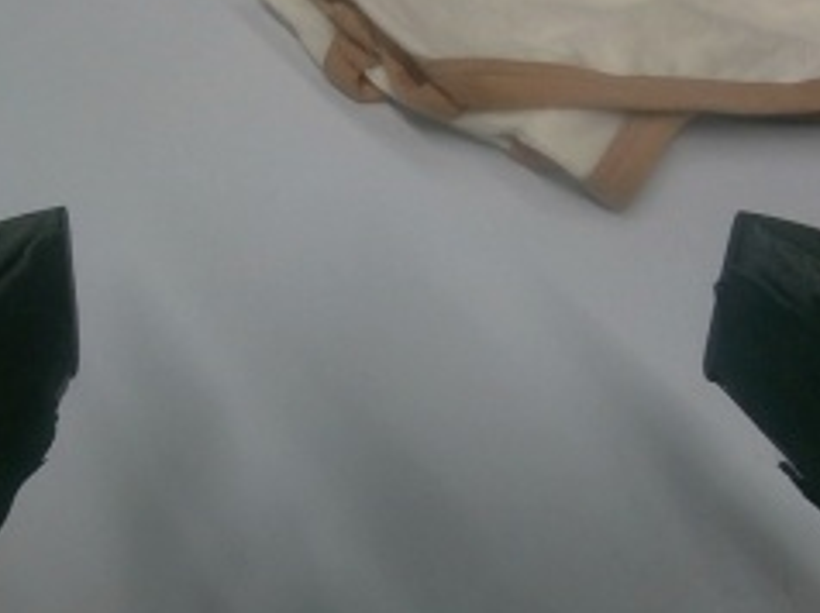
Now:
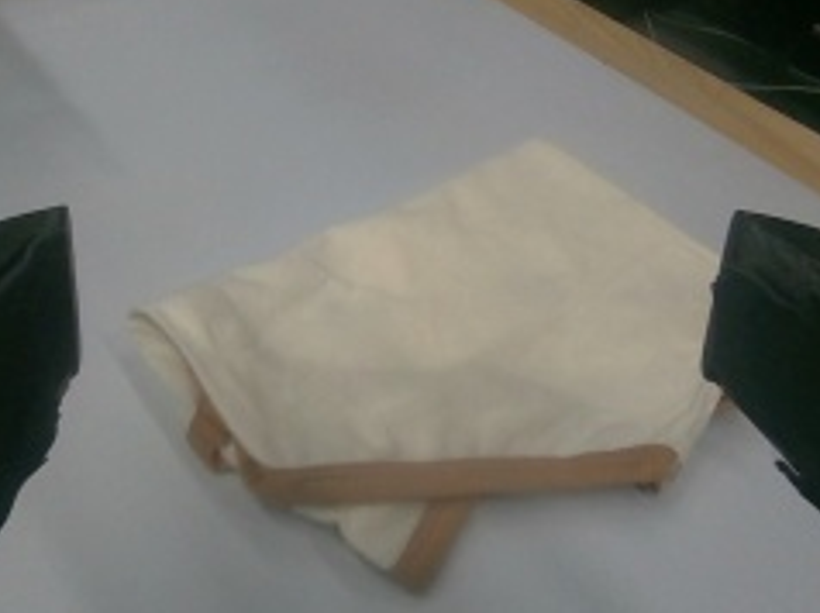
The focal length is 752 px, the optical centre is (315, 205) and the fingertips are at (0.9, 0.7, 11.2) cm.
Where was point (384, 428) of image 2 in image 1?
[564, 42]
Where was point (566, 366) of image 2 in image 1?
[772, 12]
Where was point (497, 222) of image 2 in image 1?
out of view
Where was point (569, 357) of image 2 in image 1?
[774, 5]
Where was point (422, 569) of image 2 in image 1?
[623, 182]
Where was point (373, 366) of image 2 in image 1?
[540, 0]
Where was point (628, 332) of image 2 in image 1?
out of view
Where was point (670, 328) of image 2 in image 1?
out of view
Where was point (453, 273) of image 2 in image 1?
out of view
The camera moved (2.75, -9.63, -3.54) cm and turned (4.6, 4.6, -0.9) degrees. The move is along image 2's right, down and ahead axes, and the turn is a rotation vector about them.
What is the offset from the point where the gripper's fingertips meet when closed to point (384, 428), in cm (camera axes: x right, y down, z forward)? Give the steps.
Same point in image 1: (564, 42)
Lens distortion: small
With the camera's turn undone = (564, 42) rotated by (-4.6, -4.6, 0.9) degrees = (498, 111)
Parallax in y = 111 - 428 = -317 px
Pixels from centre = 111 - 205 = -94 px
Depth = (focal length × move down - pixels from centre × move ahead) / parallax = (752 × (-9.63) - (-94) × (-3.54)) / (-317) = (-7241.76 - 332.76) / (-317) = -7574.52 / (-317) = 23.9 cm
Right of the camera = (x - centre x) × depth / focal length = (384 - 315) × 23.9 / 752 = 2.2 cm
Down from the camera = (y - centre y) × depth / focal length = (428 - 205) × 23.9 / 752 = 7.1 cm
From the fingertips = (right, down, depth) - fingertips = (2.2, 7.1, 23.9) - (0.9, 0.7, 11.2) = (1.3, 6.4, 12.7) cm
Between the fingers? no
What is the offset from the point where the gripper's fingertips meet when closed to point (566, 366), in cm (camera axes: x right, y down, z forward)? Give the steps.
Same point in image 1: (772, 12)
Lens distortion: small
With the camera's turn undone = (772, 12) rotated by (-4.6, -4.6, 0.9) degrees = (689, 88)
Parallax in y = 88 - 366 = -278 px
Pixels from centre = 88 - 205 = -117 px
Depth = (focal length × move down - pixels from centre × move ahead) / parallax = (752 × (-9.63) - (-117) × (-3.54)) / (-278) = (-7241.76 - 414.18) / (-278) = -7655.94 / (-278) = 27.5 cm
Right of the camera = (x - centre x) × depth / focal length = (566 - 315) × 27.5 / 752 = 9.2 cm
Down from the camera = (y - centre y) × depth / focal length = (366 - 205) × 27.5 / 752 = 5.9 cm
From the fingertips = (right, down, depth) - fingertips = (9.2, 5.9, 27.5) - (0.9, 0.7, 11.2) = (8.3, 5.2, 16.3) cm
Between the fingers? no
